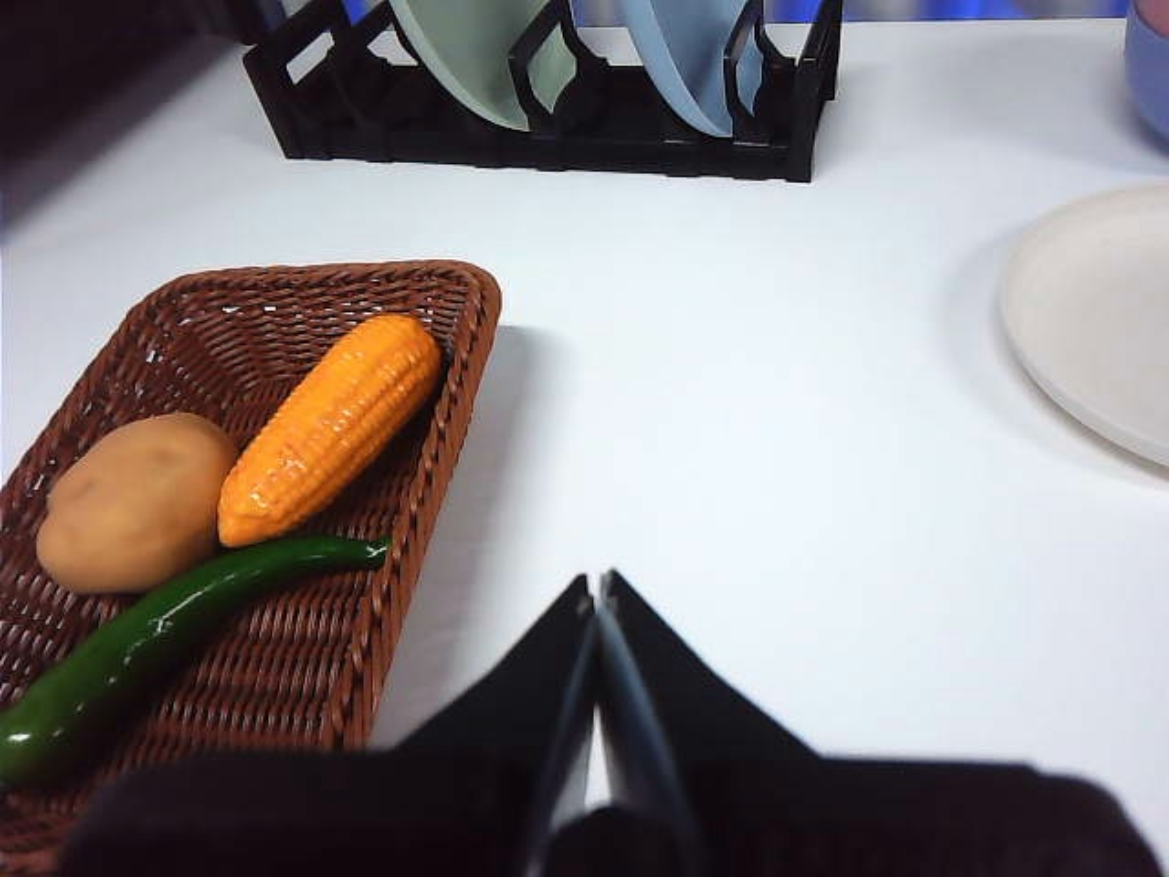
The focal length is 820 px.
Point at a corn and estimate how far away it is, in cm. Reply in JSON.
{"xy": [333, 426], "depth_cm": 34.2}
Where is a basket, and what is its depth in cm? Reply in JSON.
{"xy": [464, 315], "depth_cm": 37.4}
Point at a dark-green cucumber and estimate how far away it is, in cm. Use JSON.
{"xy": [156, 644], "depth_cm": 30.4}
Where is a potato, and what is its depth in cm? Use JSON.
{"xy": [136, 499], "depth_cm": 31.2}
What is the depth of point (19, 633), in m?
0.32
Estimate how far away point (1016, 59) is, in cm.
57.6
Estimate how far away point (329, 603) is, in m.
0.33
